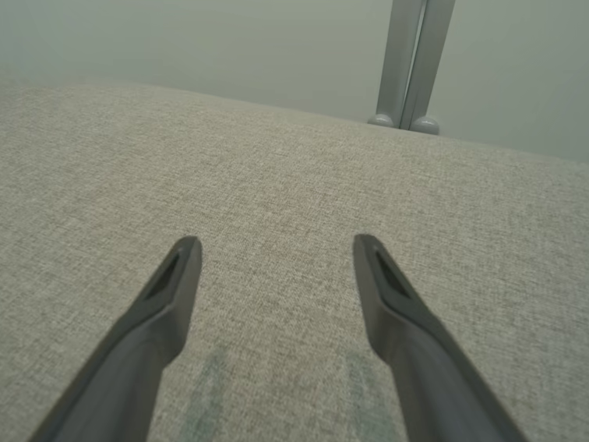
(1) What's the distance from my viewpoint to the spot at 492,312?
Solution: 5.5 inches
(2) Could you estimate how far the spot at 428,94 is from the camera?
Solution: 19.6 inches
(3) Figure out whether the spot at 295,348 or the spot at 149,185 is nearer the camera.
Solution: the spot at 295,348
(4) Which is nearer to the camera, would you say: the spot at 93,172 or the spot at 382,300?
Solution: the spot at 382,300
